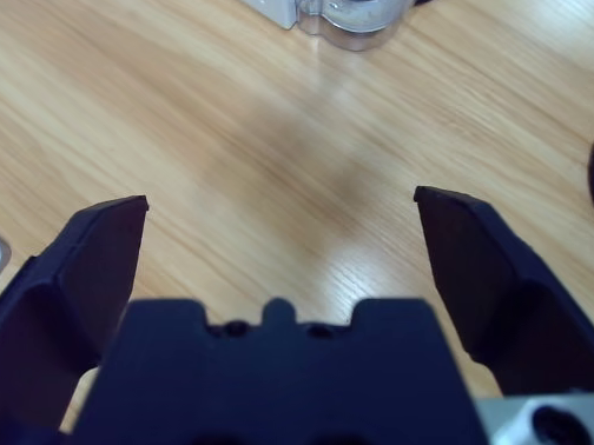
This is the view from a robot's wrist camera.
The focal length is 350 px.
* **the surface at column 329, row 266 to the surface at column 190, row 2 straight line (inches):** 9
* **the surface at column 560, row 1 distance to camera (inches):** 10
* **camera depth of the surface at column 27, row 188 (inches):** 11
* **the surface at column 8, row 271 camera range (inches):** 11
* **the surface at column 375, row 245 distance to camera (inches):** 10
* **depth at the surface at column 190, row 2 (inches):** 11
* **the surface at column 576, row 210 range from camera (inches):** 10
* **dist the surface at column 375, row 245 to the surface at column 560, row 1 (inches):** 9
